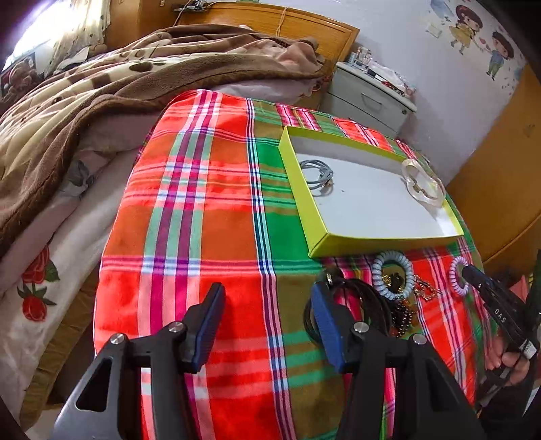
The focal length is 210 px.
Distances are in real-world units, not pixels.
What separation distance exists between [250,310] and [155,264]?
7.3 centimetres

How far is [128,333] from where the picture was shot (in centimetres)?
10.0

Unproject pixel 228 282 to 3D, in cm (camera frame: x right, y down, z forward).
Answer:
(-2.7, 3.4, 13.7)

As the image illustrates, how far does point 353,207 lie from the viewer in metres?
0.212

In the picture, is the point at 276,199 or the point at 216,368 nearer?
the point at 216,368

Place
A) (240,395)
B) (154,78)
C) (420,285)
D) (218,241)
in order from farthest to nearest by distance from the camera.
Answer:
1. (154,78)
2. (420,285)
3. (218,241)
4. (240,395)

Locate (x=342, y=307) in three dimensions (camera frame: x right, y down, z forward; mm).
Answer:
(36, 36, 91)

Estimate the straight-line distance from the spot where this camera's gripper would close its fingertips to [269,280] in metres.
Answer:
0.015

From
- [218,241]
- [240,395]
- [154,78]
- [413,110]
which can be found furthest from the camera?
[413,110]

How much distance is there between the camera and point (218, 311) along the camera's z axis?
4.14 inches

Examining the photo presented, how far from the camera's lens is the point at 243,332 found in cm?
12.2

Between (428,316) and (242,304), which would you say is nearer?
(242,304)

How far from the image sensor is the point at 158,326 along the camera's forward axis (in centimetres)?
10.9

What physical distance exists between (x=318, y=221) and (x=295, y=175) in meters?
0.059

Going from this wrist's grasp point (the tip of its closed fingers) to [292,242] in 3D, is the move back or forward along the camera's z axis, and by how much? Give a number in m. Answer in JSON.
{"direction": "forward", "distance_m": 0.039}

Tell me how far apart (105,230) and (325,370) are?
0.353 m

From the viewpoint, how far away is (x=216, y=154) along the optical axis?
205 mm

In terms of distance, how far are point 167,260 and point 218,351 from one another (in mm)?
71

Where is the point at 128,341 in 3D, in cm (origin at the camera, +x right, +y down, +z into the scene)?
(-5.9, 4.6, 6.4)

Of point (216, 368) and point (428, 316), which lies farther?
point (428, 316)

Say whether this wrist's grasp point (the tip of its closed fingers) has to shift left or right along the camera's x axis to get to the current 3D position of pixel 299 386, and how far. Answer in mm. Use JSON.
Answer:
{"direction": "right", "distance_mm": 21}

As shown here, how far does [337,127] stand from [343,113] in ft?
2.138

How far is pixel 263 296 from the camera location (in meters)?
0.138

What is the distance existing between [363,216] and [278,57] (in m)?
0.885

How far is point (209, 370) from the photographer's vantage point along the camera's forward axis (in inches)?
4.09

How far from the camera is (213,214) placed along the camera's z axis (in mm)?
165

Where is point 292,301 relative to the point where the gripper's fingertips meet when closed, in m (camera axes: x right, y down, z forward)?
(0.018, 0.014, 0.011)
